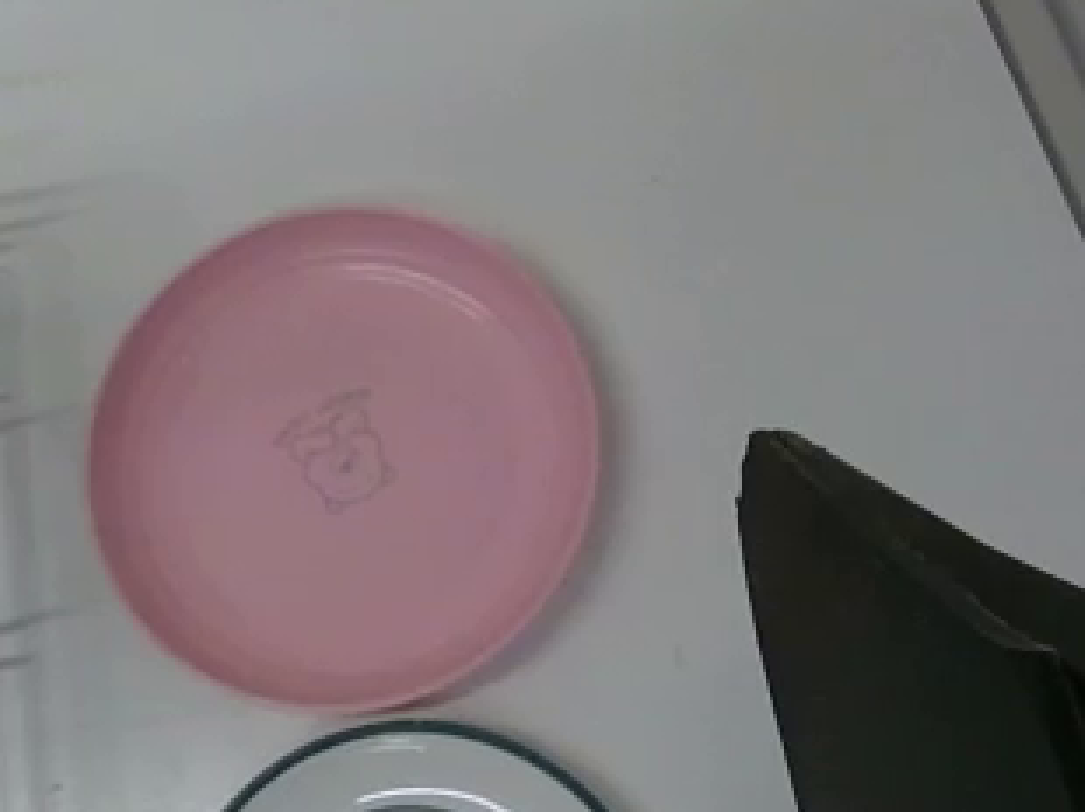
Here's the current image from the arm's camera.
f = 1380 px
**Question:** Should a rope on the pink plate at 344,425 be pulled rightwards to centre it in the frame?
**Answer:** Yes

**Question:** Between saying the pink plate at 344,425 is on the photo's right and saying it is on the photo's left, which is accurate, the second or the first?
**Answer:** The second

